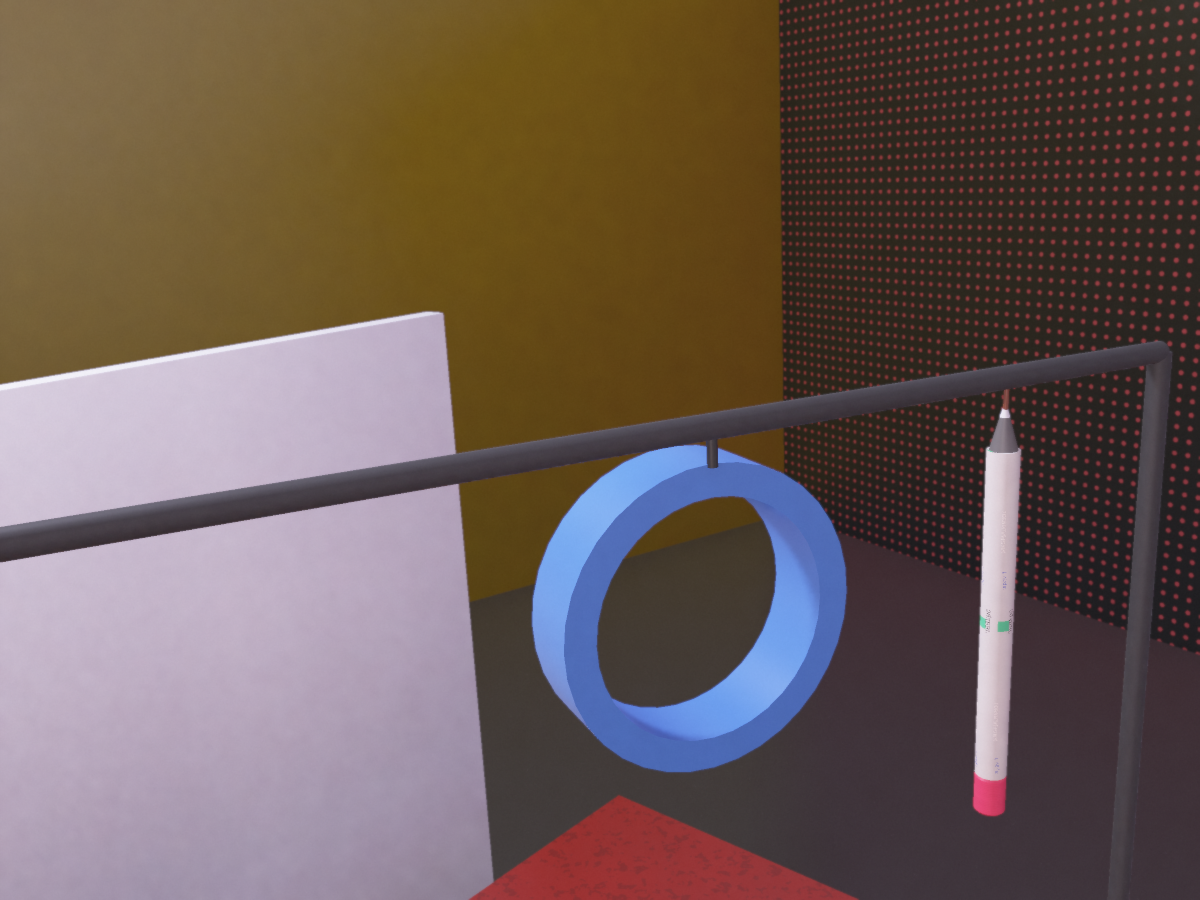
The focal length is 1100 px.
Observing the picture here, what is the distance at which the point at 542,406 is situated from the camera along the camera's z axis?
3686 mm

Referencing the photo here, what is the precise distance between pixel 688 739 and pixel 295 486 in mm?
144

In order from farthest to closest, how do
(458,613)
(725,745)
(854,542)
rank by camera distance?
(854,542), (458,613), (725,745)

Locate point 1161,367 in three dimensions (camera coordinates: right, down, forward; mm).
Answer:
(194, -28, 379)

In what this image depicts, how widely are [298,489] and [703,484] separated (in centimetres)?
11.4

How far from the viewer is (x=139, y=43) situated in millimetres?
2827

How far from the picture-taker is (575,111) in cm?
354.9

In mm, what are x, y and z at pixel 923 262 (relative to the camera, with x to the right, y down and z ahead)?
(1053, -610, 3579)

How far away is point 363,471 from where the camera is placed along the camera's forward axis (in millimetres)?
269

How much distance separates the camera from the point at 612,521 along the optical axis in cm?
30.4

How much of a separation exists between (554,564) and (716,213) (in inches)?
147.53

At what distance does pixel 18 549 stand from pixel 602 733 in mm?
161

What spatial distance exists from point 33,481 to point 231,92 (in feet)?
8.455

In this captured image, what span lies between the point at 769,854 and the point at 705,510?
6.548 feet

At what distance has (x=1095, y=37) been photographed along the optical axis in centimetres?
295.4

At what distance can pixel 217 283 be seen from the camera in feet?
9.977

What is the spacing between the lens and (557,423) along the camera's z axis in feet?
12.239

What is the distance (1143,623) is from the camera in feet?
1.323

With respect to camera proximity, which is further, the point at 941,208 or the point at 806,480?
the point at 806,480

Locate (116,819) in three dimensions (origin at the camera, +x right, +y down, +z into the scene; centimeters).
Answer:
(-32.8, 25.1, 74.7)

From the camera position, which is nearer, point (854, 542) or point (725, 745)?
point (725, 745)

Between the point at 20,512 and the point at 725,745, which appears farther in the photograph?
the point at 20,512

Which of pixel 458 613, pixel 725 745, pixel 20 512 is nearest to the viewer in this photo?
pixel 725 745
